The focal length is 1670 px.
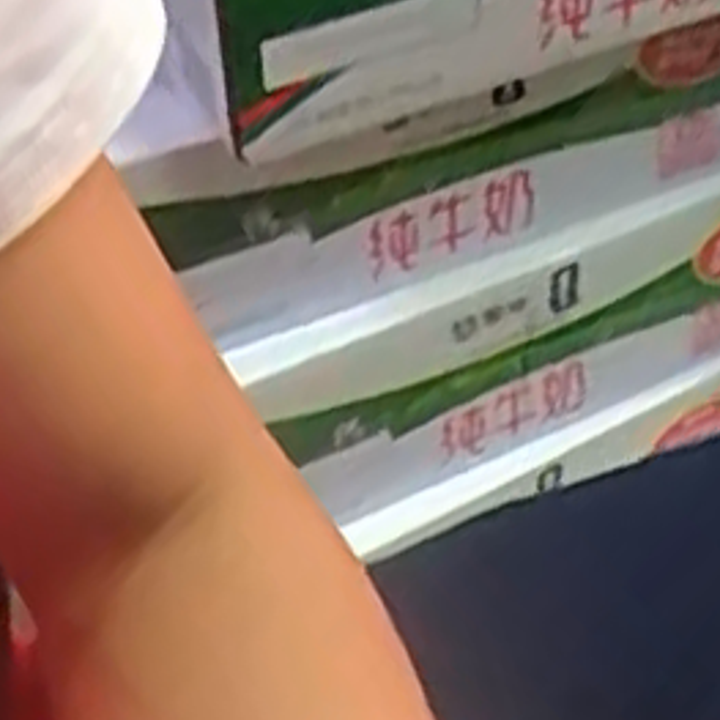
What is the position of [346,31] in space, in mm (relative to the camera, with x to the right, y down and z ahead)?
(-5, -122, 633)

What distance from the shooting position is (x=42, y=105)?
31.8 cm

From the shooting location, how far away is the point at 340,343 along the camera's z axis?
0.753 metres

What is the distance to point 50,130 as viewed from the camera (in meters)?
0.320

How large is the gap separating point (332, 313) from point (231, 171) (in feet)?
0.388

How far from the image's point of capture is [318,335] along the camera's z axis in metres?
0.745

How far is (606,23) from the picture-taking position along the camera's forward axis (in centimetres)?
68.5

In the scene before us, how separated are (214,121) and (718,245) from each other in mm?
313

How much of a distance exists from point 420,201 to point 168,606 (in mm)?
391

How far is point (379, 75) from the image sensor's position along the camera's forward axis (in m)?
0.644

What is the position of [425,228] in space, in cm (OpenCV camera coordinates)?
(2.9, -5.8, 74.9)

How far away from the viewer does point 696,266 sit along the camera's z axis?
839mm

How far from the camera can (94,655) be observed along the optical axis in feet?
1.279

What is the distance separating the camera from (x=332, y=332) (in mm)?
745

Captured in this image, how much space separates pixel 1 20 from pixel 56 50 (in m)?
0.013

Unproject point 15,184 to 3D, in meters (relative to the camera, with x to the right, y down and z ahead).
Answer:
(-0.066, -0.033, 0.319)
